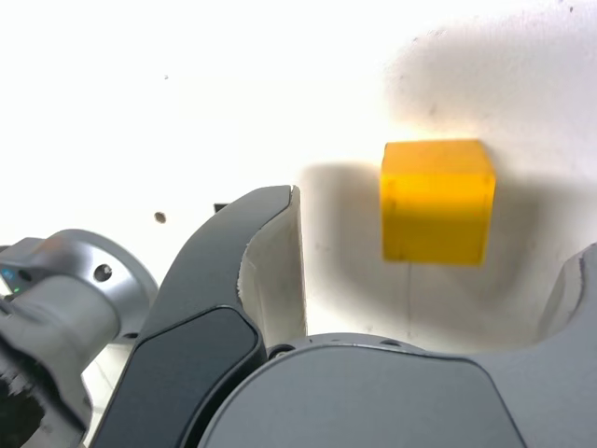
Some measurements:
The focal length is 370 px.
how far away is the yellow cube at <436, 201> from point <566, 43>
8 centimetres

Which is closest to the camera between point <576, 175> and point <566, 43>?
point <566, 43>

Need depth of the yellow cube at <436, 201> from the camera.
14 centimetres

